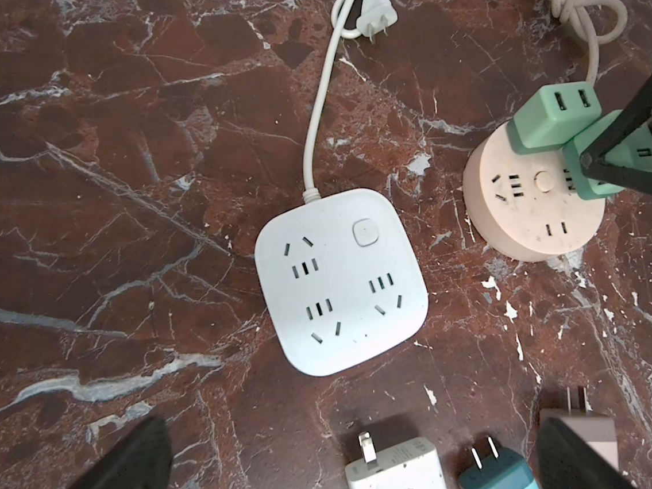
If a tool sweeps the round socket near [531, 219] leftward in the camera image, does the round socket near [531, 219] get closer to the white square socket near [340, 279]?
yes
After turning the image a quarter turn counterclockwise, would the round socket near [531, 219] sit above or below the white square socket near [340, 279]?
above
